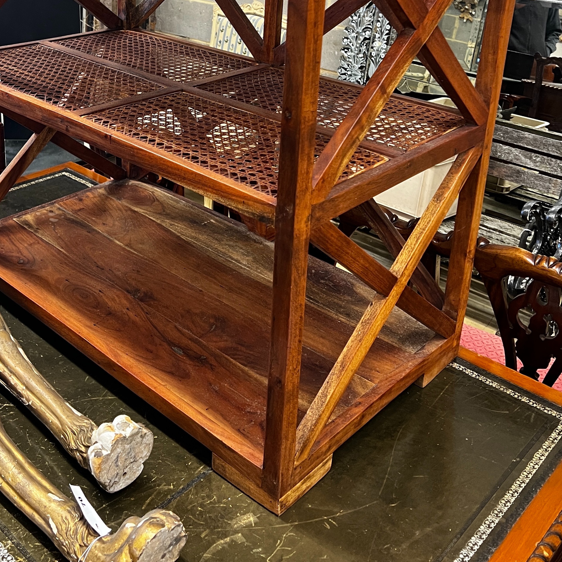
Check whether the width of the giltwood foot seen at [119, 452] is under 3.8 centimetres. No
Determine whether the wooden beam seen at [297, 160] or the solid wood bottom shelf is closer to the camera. The wooden beam
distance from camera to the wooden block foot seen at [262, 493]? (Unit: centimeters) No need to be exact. 130 centimetres
